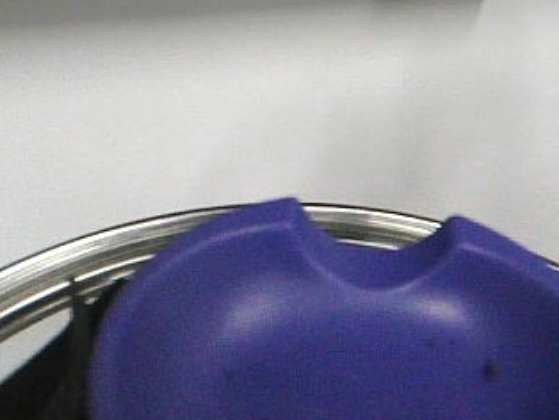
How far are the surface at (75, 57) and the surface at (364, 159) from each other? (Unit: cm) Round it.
20
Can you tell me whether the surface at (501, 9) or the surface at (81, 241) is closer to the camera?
surface at (81, 241)
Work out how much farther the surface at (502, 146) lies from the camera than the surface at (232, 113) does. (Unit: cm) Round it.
10
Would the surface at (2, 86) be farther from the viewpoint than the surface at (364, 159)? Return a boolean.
False
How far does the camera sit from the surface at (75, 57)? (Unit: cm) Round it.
47
